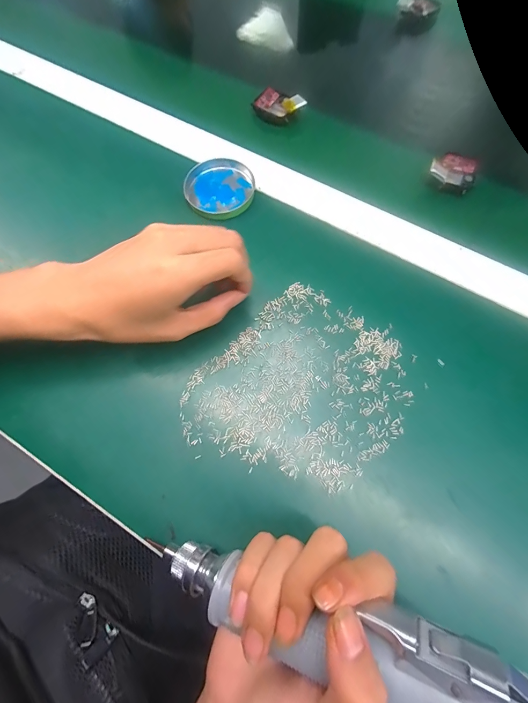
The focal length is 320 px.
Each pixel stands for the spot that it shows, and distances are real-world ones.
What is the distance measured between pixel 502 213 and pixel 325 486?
2.814ft

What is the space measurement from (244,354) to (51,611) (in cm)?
24.8

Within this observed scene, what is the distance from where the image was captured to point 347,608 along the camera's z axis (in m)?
0.14

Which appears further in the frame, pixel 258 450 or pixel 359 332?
pixel 359 332

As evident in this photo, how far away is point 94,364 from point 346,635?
0.24 meters

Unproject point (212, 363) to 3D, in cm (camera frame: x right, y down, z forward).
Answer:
(-4.1, 1.0, 25.6)

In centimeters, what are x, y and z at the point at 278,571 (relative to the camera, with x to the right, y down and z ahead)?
(0.7, 10.8, 15.6)

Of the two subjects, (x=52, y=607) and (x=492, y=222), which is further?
(x=492, y=222)

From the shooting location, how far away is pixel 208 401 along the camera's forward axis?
0.25 meters

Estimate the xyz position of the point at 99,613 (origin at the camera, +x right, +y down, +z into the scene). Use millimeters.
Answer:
(-131, 209, 254)

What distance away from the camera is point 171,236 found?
20.0 centimetres

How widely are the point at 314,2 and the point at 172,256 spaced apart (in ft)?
2.16

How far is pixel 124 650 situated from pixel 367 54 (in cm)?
90.5

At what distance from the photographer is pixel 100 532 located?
0.29 metres

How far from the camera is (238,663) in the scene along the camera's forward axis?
0.17 meters

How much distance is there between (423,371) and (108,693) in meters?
0.34

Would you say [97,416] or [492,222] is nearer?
[97,416]

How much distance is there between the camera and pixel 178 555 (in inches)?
7.40

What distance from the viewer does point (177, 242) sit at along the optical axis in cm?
19.8

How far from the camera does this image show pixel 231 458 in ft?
0.77

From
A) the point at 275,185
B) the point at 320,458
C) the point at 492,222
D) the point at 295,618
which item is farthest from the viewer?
the point at 492,222

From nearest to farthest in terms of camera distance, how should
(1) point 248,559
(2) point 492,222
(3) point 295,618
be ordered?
1. (3) point 295,618
2. (1) point 248,559
3. (2) point 492,222

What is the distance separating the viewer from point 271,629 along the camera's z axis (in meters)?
0.14
